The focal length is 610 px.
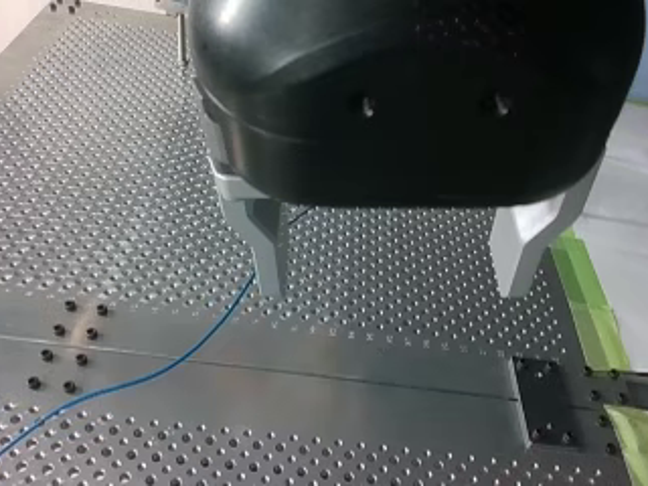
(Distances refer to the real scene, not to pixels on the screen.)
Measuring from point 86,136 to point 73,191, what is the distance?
0.368ft

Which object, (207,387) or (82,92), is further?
(82,92)

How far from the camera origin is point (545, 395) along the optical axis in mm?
602

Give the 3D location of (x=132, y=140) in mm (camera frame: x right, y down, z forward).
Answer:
(-250, -134, 822)

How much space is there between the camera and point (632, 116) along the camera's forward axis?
109.9 centimetres

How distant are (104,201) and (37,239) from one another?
3.53 inches

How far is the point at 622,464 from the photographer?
0.56 m

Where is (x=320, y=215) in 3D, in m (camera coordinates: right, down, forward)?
(-0.004, -0.034, 0.764)

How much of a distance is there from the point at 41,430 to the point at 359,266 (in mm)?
359

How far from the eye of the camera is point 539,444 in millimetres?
562

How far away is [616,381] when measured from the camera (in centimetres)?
63.2

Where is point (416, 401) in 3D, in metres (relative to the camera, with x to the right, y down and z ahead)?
(0.088, 0.152, 0.579)

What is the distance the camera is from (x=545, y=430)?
571 millimetres

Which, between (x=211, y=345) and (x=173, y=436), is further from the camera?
(x=211, y=345)

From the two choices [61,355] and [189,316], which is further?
[189,316]

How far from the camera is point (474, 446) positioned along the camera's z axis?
553 mm

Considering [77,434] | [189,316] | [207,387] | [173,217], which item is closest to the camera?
[77,434]

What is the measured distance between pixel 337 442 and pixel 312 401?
0.146ft

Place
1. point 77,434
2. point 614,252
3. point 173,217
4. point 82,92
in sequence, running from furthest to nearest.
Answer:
point 82,92
point 614,252
point 173,217
point 77,434

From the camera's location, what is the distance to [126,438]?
1.691 feet

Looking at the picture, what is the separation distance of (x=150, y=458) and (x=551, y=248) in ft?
1.78

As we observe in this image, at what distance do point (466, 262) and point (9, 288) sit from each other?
496 millimetres

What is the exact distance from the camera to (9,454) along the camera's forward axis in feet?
1.62
